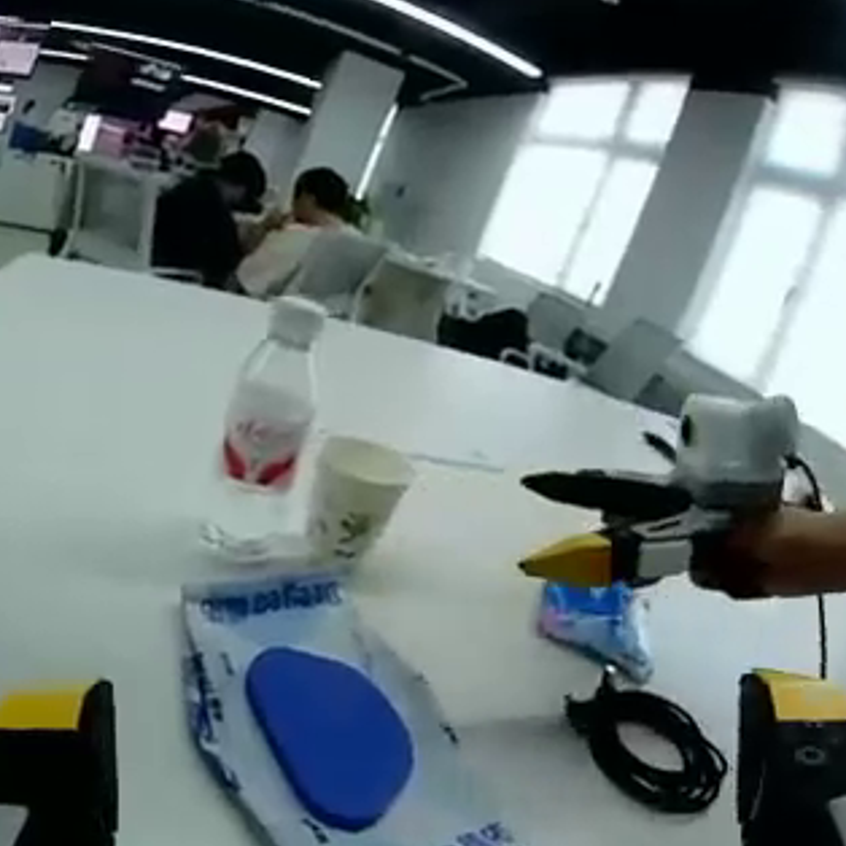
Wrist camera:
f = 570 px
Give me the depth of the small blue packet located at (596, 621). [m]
Close to 0.403 m.
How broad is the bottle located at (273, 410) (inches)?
1.9 in, roughly.
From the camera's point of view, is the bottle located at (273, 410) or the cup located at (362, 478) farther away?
The cup, by depth.
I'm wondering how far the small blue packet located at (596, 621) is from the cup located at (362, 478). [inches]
8.1 in or so.
